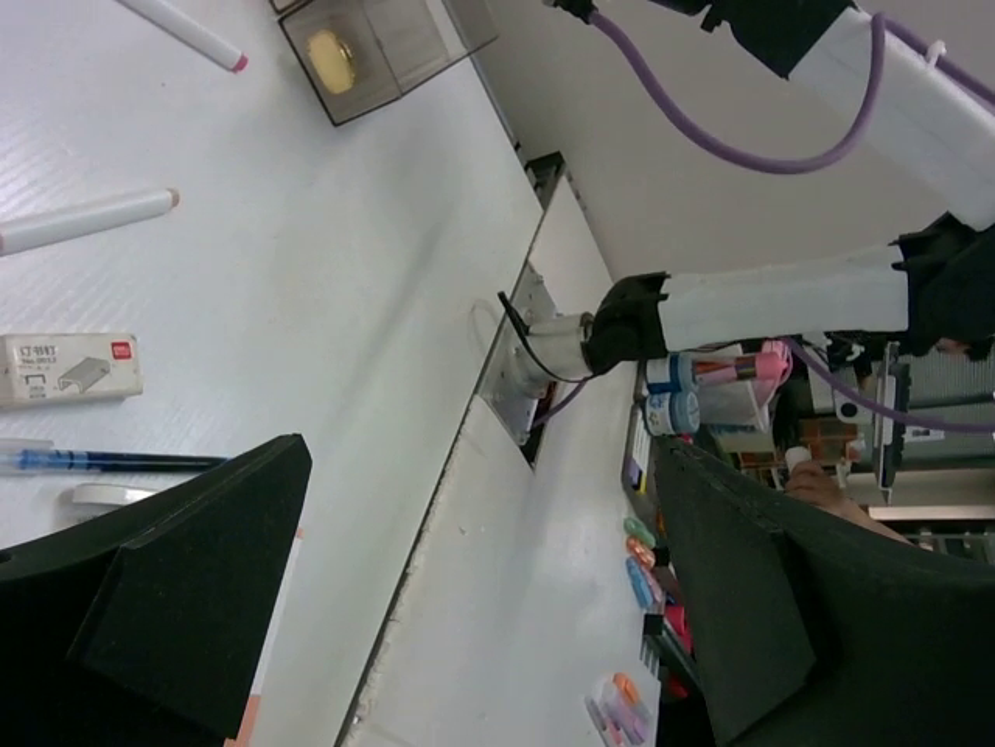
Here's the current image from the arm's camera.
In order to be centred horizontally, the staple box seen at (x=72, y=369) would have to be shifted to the right.
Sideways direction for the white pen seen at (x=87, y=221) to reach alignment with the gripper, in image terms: right.
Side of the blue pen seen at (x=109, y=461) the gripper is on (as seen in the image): right
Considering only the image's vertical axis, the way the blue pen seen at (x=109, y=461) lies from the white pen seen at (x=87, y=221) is down.
